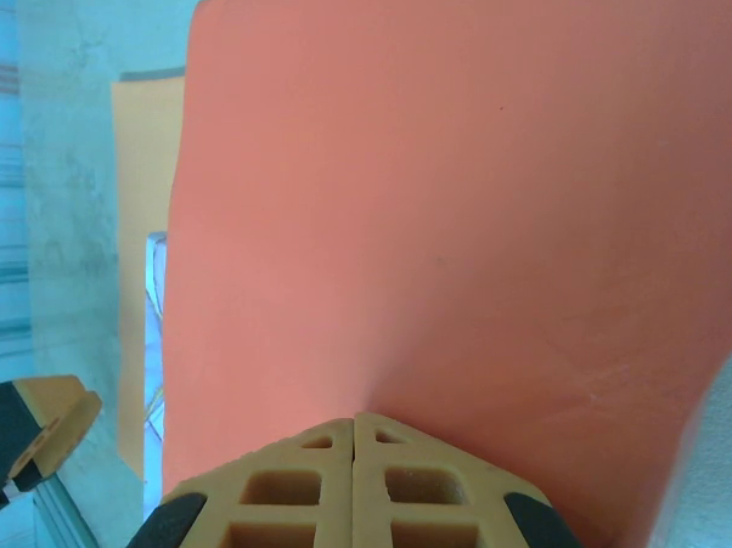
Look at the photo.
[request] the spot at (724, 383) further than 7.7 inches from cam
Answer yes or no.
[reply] no
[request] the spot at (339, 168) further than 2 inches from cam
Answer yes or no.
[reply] yes
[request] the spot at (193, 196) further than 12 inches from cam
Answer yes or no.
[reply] no
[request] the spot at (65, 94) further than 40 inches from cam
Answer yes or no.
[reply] no
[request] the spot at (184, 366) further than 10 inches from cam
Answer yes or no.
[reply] no
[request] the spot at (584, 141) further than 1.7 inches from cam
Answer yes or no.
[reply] yes
